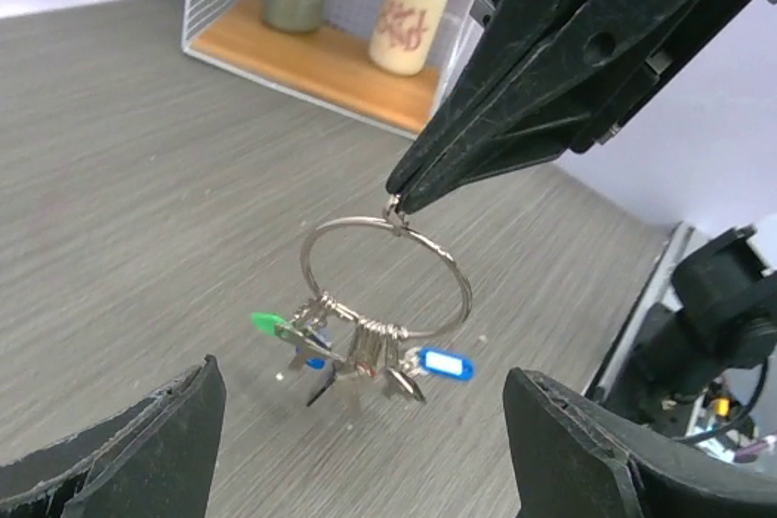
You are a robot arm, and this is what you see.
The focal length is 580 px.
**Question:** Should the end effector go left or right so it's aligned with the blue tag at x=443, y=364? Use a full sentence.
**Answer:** For alignment with the blue tag at x=443, y=364, the direction of travel is right.

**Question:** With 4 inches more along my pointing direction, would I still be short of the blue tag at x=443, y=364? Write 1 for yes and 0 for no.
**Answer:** 1

